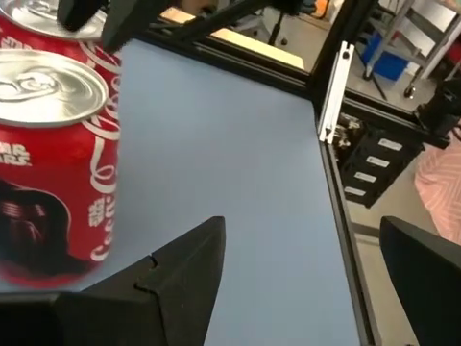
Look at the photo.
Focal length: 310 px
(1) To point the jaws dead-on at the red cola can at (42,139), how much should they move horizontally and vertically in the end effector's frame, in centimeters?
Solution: left by 10.0 cm, up by 2.8 cm
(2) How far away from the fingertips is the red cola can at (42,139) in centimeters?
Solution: ~10.6 cm
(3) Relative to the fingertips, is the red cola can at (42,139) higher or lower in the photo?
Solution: higher
